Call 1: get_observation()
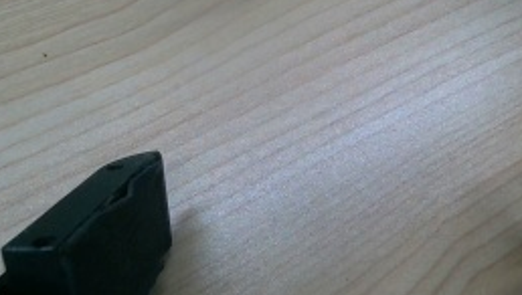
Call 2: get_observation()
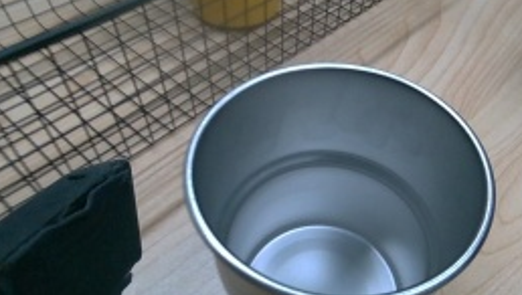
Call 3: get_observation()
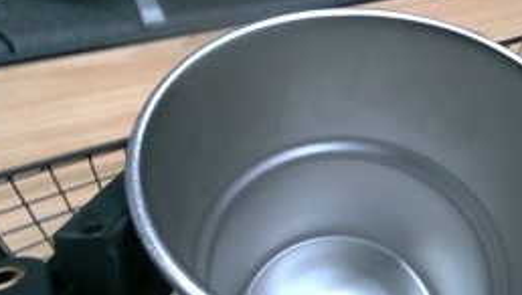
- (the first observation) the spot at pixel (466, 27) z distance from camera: 13 cm
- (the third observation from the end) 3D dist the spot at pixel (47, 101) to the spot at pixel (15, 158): 2 cm
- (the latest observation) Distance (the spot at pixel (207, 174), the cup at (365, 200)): 4 cm
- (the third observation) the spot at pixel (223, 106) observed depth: 9 cm
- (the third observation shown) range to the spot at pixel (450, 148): 9 cm
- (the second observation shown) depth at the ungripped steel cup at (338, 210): 18 cm
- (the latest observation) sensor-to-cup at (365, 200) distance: 11 cm
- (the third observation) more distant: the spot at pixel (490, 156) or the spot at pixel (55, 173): the spot at pixel (55, 173)
